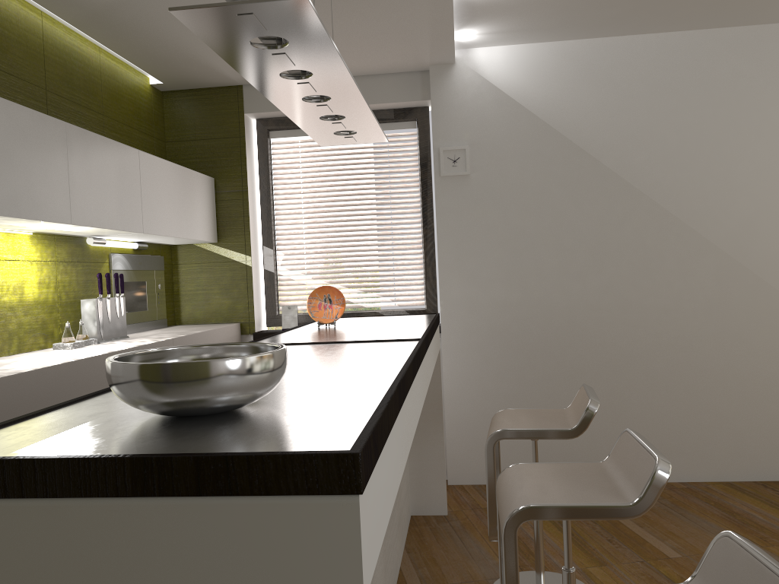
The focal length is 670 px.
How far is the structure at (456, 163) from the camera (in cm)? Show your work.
Endpoints: (440, 161), (470, 161)
True size ~ 19.0 cm
Size in pixels = 470 - 440 = 30 px
Distance from the camera = focal length * true size / size in pixels = 670 * 19.0 / 30 = 424.3 cm
